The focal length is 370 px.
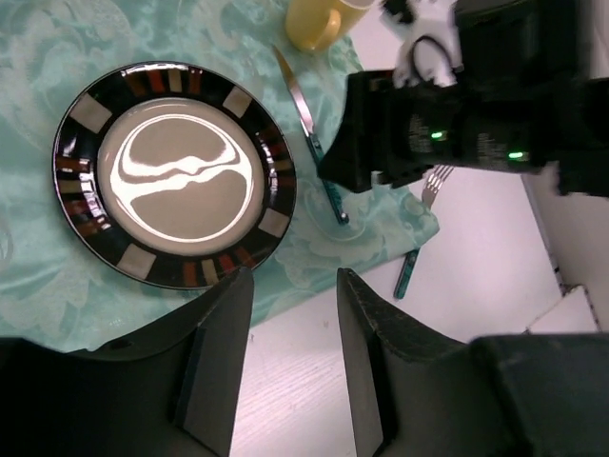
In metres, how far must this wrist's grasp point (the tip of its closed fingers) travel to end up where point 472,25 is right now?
0.178

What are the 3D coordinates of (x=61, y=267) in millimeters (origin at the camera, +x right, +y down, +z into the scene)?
(-208, 28, 311)

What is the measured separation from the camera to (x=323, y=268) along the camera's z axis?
42.4 centimetres

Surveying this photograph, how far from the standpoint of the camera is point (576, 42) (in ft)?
0.627

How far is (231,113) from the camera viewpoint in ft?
1.293

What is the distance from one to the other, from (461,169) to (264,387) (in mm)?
433

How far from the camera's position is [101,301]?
1.056ft

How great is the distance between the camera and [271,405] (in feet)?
1.250

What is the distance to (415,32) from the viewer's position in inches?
11.21

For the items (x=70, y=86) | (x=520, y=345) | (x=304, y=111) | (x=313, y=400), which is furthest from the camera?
(x=304, y=111)

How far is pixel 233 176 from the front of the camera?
0.389 metres

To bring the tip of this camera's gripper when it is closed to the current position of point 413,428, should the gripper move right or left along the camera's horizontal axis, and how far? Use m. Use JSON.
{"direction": "right", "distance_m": 0.022}

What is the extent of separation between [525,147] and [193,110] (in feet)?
0.989

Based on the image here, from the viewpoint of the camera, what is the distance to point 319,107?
1.520 feet

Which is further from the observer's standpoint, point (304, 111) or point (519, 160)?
point (304, 111)

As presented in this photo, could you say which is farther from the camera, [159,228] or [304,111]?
[304,111]

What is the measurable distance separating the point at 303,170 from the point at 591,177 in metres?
0.288

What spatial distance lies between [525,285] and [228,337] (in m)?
0.642

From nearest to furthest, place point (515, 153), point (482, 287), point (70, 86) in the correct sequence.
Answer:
point (515, 153), point (70, 86), point (482, 287)

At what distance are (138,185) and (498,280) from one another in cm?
52.8

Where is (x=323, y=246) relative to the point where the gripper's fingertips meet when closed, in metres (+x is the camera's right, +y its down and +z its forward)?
(0.024, -0.002, 0.285)

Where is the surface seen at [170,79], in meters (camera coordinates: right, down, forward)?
(-0.134, -0.152, 0.364)

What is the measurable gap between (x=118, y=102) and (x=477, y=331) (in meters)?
0.529

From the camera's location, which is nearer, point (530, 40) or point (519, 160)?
point (530, 40)

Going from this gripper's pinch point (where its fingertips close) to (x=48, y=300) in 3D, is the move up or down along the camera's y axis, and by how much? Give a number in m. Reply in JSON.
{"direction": "down", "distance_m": 0.039}

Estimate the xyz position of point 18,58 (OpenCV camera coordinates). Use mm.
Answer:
(-248, -150, 317)

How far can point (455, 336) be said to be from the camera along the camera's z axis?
0.517 meters
